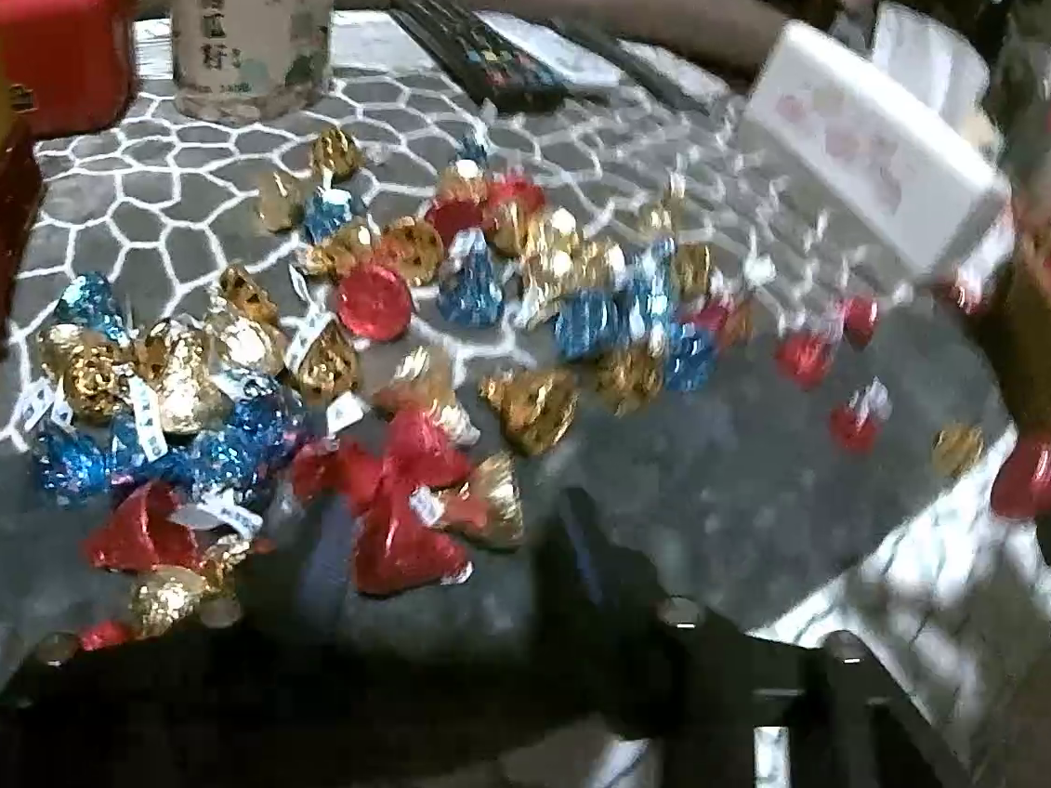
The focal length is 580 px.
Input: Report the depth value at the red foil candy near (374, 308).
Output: about 16.1 centimetres
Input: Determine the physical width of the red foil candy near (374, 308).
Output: about 2.3 centimetres
